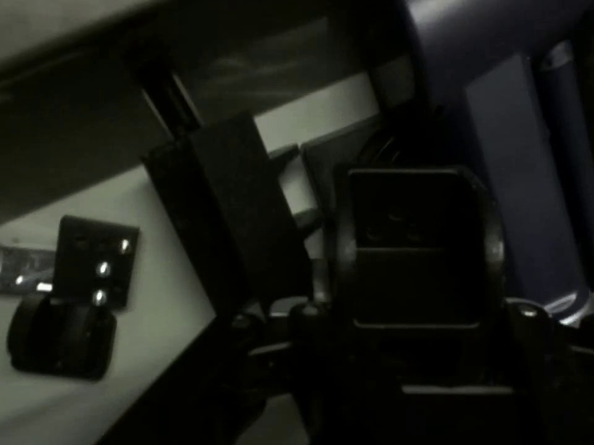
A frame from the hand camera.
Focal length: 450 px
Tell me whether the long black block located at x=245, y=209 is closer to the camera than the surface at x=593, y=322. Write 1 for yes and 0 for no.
0
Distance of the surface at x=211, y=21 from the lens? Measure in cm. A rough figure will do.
19cm
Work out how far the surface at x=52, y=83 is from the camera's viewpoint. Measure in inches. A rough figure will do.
7in
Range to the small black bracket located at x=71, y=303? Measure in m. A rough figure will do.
0.20m
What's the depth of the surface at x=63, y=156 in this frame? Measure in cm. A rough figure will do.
20cm
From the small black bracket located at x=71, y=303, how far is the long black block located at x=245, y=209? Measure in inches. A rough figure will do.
4in
